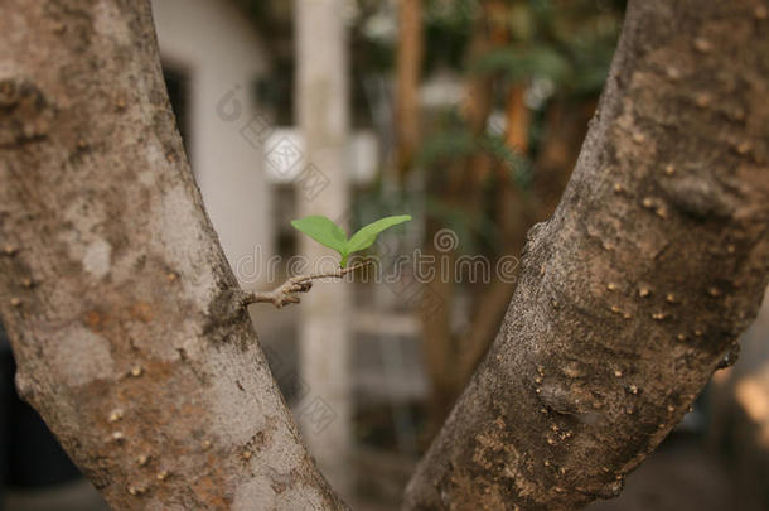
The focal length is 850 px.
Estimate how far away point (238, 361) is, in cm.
32.1
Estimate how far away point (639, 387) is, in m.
0.306
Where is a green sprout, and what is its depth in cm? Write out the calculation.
Location: (339, 236)
Opposite edges: (294, 227), (410, 218)
Span in pixels = sqrt((410 - 294)**2 + (227 - 218)**2) = 116 px
Real span ~ 4.7 cm
Distance from the camera = focal length * real span / span in pixels = 850 * 4.7 / 116 = 34.4 cm
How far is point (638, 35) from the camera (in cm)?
27.7
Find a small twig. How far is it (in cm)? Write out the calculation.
Location: (295, 287)
Opposite edges: (242, 304), (372, 261)
Span in pixels = sqrt((372 - 242)**2 + (304 - 261)**2) = 137 px
Real span ~ 5.6 cm
Distance from the camera = focal length * real span / span in pixels = 850 * 5.6 / 137 = 34.7 cm
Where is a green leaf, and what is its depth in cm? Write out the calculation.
Location: (373, 232)
Opposite edges: (347, 247), (407, 215)
Span in pixels = sqrt((407 - 347)**2 + (247 - 215)**2) = 68 px
Real span ~ 2.8 cm
Distance from the camera = focal length * real span / span in pixels = 850 * 2.8 / 68 = 35.0 cm
